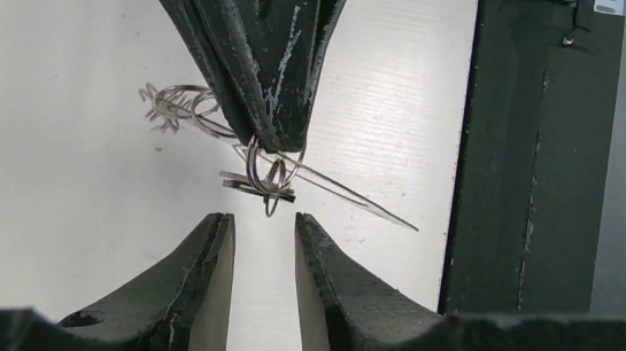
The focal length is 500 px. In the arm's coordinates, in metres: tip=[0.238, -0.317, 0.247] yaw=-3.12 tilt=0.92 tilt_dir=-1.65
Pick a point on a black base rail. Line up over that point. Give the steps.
Black base rail: at (533, 114)
Where the gripper would land: (229, 200)
Offset right in the picture ≈ 0.251 m
Offset up in the picture ≈ 0.071 m
Picture right, in the arm's axes = (cos(yaw), sin(yaw)) = (cos(-3.12), sin(-3.12)) = (-1.000, -0.022)
Picture up, in the arm's axes = (-sin(yaw), cos(yaw)) = (0.022, -1.000)
Move = offset right · picture right + offset up · picture up = 0.251 · (-1.000, -0.022) + 0.071 · (0.022, -1.000) = (-0.249, -0.077) m
Target = tip + move = (0.238, -0.317) + (-0.249, -0.077) = (-0.011, -0.394) m
Distance to move = √((-0.249)² + (-0.077)²) = 0.261 m
Lined up already (within 0.02 m)? 0.261 ≥ 0.02, so no
